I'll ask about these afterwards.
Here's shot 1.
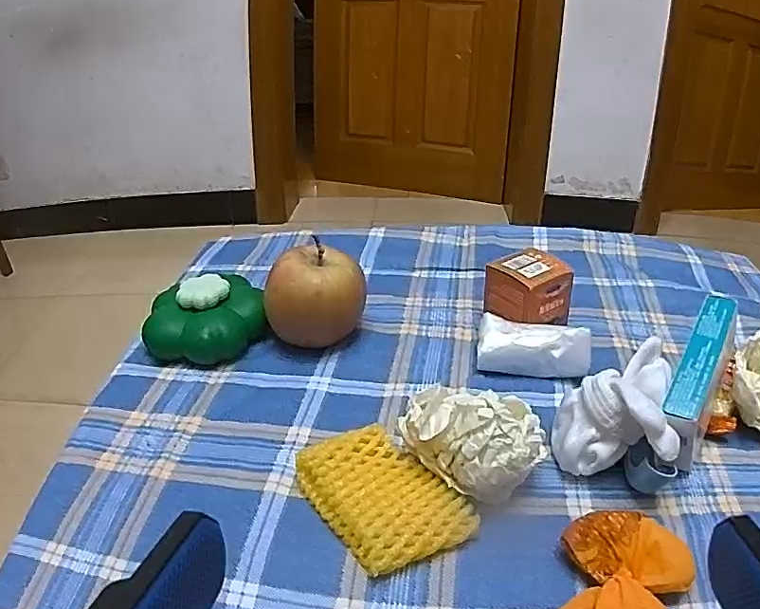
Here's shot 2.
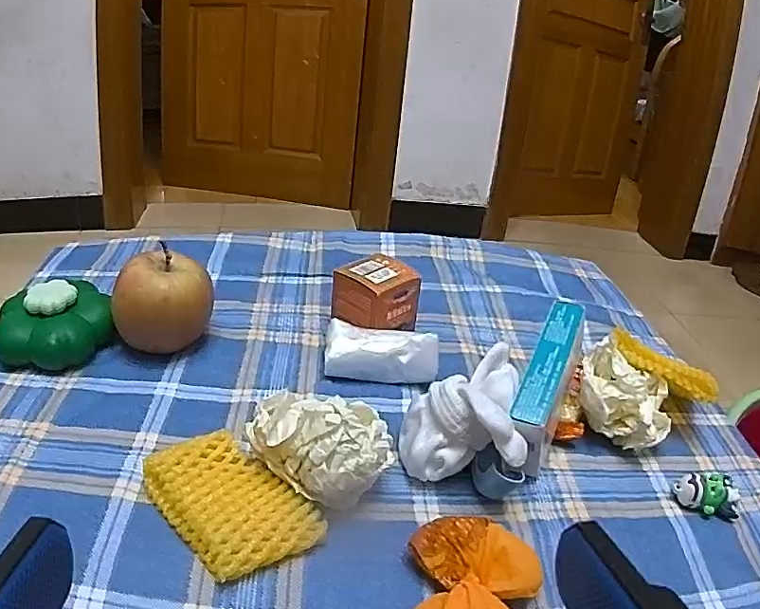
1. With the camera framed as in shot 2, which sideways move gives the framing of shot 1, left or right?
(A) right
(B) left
(B)
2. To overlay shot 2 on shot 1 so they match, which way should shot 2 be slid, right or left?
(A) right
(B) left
(A)
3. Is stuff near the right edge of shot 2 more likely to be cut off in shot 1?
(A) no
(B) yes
(B)
